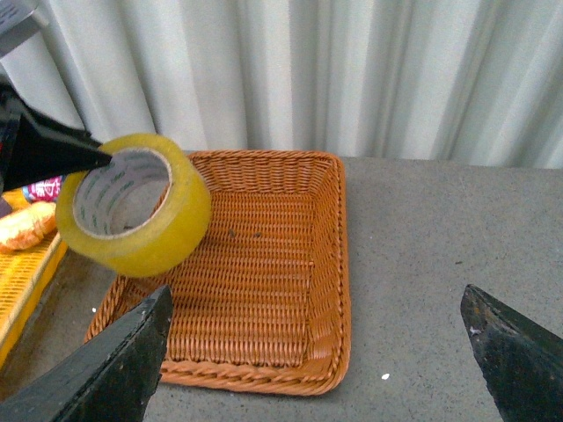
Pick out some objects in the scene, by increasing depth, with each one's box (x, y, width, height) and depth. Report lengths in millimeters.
- brown wicker basket: [86, 151, 265, 245], 404 mm
- yellow plastic crate: [0, 190, 67, 177], 456 mm

